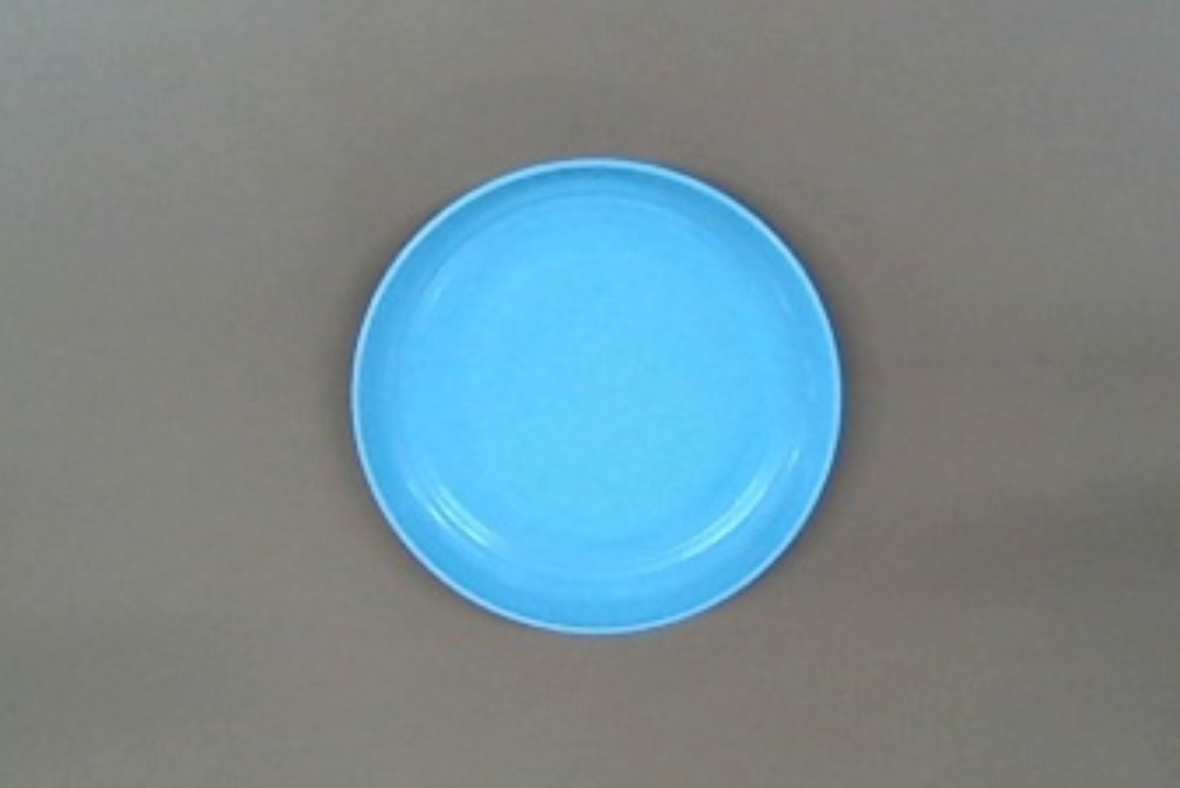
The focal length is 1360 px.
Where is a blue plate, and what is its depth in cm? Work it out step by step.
Location: (600, 397)
Edges: (351, 397), (842, 397)
Apparent size = 842 − 351 = 491 px
True size ≈ 20.1 cm
Depth = focal length × true size / apparent size = 1360 × 20.1 / 491 = 55.7 cm
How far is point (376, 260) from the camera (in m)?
0.56
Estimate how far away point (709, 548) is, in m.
0.58
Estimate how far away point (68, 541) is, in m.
0.59
